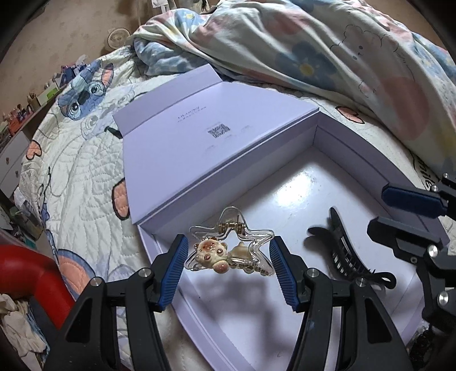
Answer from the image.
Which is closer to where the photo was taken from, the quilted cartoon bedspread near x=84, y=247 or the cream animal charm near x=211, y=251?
cream animal charm

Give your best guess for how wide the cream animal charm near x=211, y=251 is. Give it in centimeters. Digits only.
1.8

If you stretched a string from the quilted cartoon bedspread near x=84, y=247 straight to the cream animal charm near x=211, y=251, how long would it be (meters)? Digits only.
0.182

